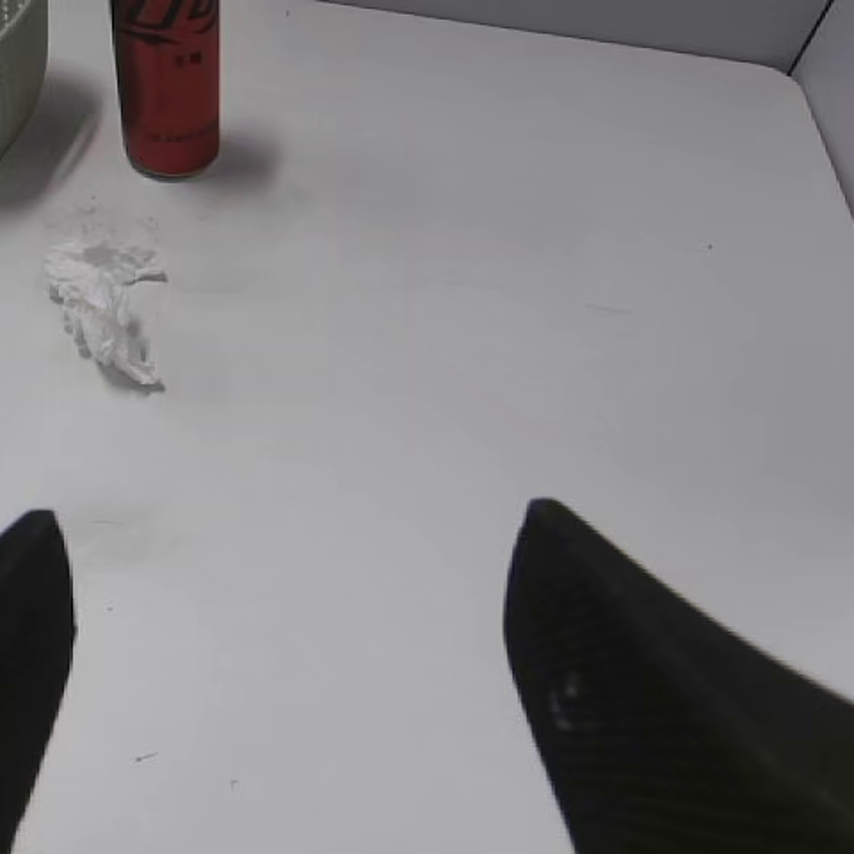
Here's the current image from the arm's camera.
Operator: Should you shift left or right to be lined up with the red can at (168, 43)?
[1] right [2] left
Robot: 2
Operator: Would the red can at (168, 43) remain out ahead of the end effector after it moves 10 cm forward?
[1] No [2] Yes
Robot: 2
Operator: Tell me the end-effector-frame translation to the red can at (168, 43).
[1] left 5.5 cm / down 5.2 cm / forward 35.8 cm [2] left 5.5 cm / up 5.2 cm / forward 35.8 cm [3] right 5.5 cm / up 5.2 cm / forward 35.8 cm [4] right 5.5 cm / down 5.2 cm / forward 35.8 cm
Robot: 2
